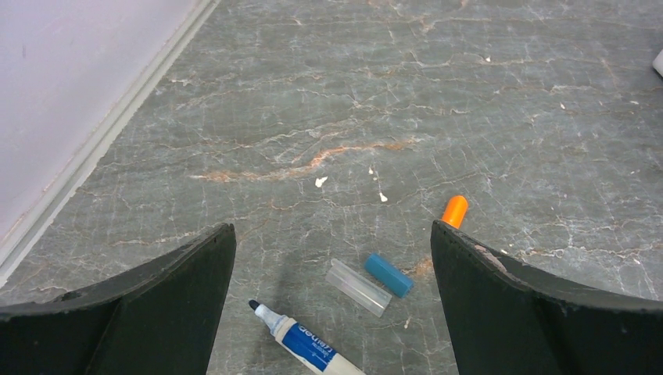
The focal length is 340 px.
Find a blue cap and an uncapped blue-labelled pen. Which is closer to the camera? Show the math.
Blue cap: at (389, 274), depth: about 20.1 cm
Uncapped blue-labelled pen: at (305, 344), depth: about 17.7 cm
Comparison: 17.7 < 20.1
Answer: uncapped blue-labelled pen
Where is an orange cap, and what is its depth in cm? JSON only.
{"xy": [454, 211], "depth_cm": 22.2}
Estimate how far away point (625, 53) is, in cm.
31.3
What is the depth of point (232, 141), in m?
0.276
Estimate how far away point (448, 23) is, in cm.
35.2
